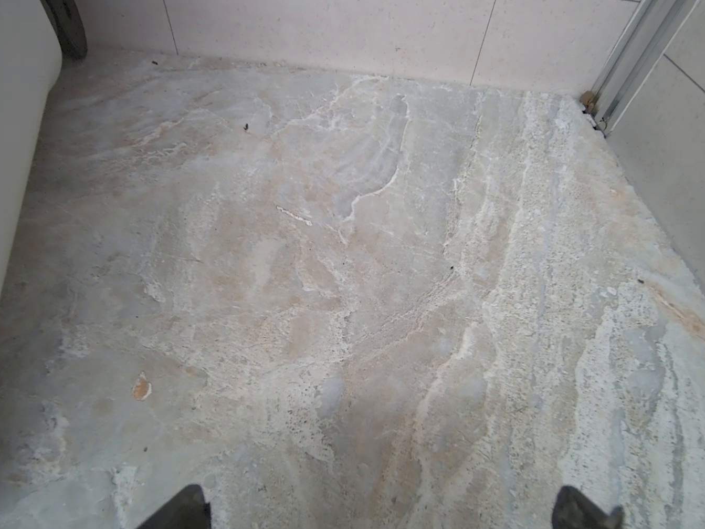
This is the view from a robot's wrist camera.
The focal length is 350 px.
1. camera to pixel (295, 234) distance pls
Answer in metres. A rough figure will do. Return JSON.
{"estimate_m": 0.23}
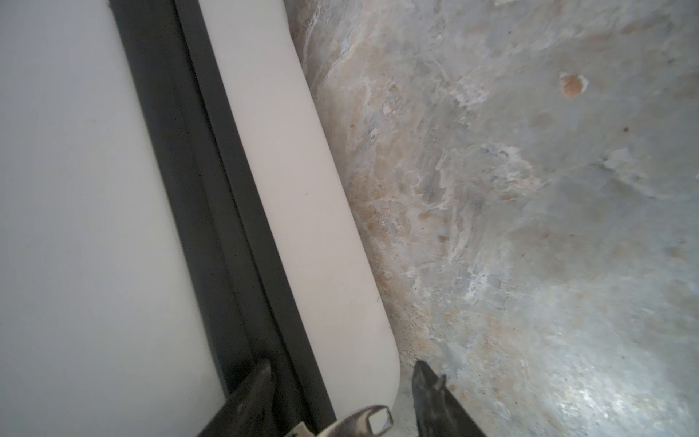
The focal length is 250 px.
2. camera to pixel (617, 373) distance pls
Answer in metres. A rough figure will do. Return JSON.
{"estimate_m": 0.11}
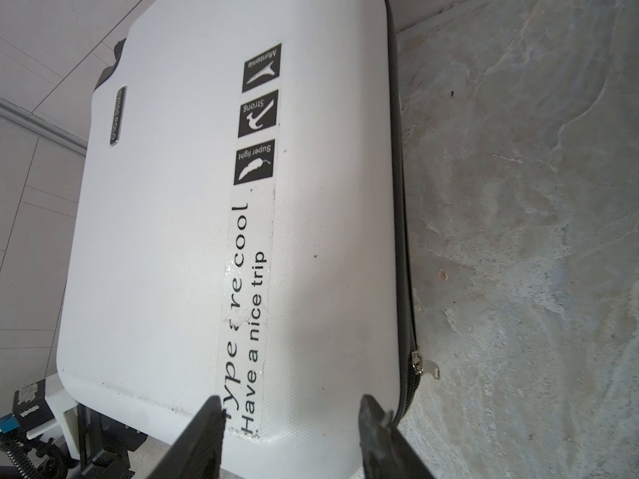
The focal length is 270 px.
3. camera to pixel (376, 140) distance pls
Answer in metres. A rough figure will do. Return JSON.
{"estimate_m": 0.16}
